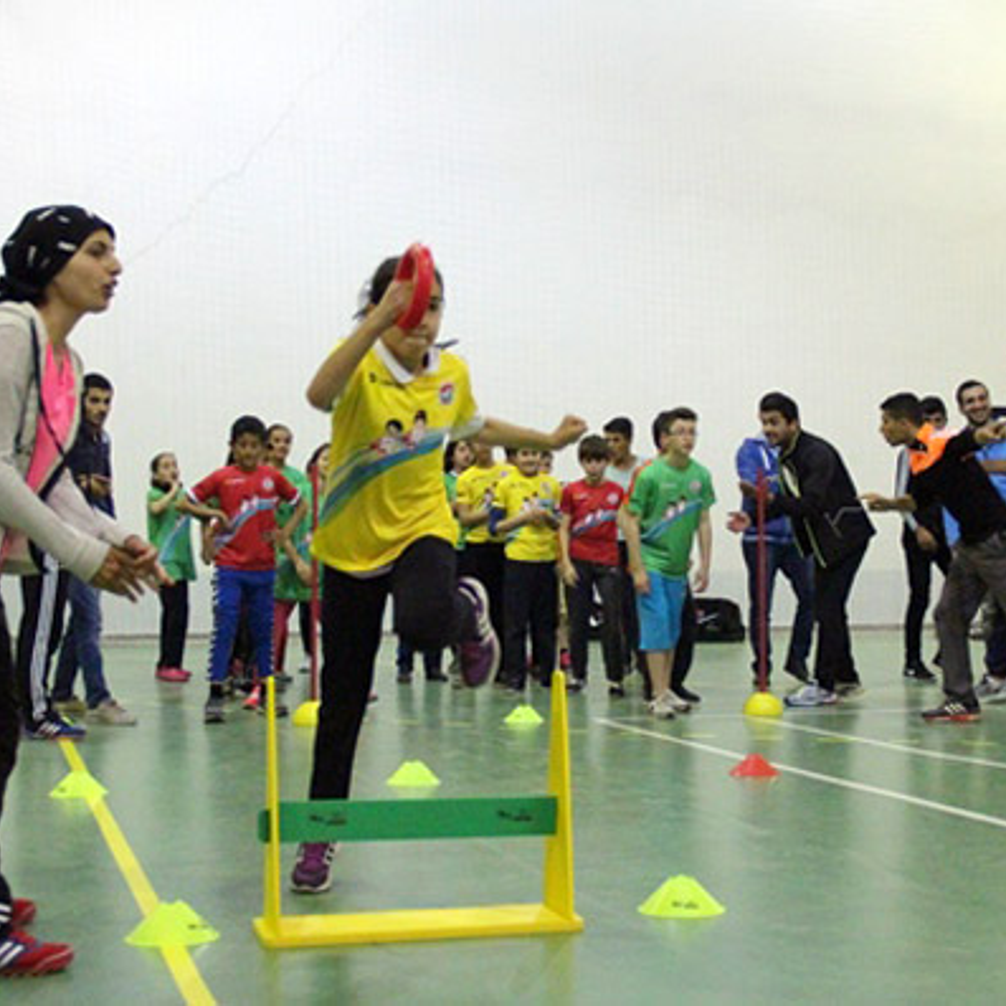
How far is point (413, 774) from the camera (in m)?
6.070
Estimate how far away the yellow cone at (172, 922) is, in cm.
353.5
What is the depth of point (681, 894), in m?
3.793
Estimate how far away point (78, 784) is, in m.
5.719
